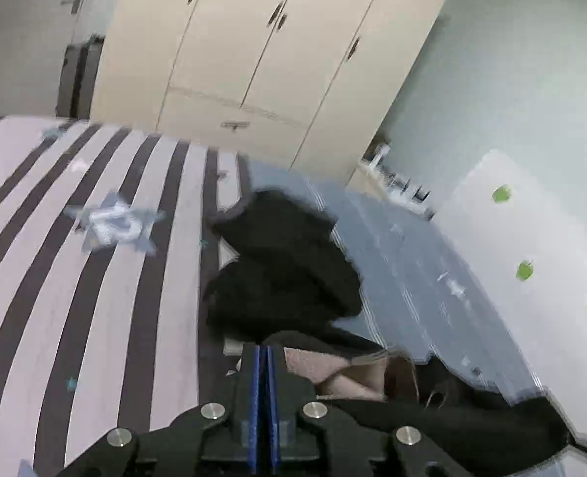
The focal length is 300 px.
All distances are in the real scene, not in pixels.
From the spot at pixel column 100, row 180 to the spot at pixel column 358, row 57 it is 141.8 cm.
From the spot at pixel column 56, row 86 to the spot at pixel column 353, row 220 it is 216.2 cm.
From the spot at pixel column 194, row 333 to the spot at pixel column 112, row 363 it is 13.4 cm.
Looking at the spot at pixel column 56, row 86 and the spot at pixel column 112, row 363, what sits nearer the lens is the spot at pixel column 112, row 363.
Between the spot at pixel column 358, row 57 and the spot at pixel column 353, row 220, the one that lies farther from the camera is the spot at pixel column 358, row 57.
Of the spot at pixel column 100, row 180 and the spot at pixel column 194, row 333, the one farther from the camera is the spot at pixel column 100, row 180.
